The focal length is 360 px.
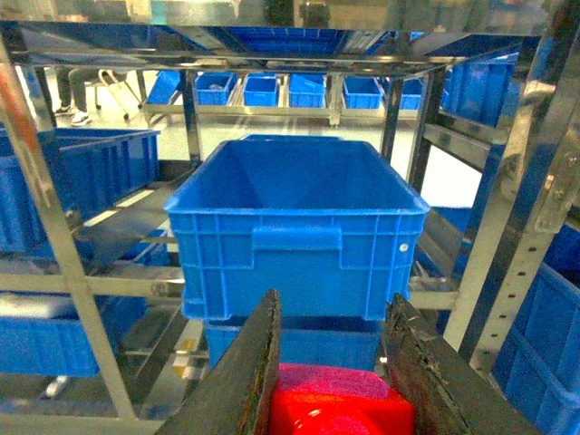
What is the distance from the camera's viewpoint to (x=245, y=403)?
0.06m

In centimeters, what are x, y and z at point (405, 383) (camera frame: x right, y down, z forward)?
(2.4, 3.4, 7.8)

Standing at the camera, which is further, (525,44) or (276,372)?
(525,44)

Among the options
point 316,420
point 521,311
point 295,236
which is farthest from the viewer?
point 521,311

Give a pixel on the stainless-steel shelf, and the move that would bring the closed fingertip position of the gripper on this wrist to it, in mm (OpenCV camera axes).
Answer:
(54, 236), offset (-374, -8, 452)

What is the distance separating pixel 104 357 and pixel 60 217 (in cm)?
30.6

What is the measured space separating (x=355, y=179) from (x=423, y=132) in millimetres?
443

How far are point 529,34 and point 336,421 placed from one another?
1.660ft

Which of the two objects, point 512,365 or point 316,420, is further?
point 512,365

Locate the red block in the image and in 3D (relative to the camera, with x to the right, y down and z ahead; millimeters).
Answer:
(334, 403), at (8, 36, 73)

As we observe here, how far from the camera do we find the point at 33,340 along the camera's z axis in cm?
86.3

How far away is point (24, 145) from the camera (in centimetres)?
48.3

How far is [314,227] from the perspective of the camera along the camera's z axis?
428mm

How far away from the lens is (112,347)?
0.72 metres

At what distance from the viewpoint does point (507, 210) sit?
539 mm

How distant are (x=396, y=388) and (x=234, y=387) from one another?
39 mm

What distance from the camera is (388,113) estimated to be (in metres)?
1.15

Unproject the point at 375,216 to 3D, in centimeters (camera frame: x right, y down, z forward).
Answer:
(9.4, -1.1, 42.4)

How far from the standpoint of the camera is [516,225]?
0.54 meters
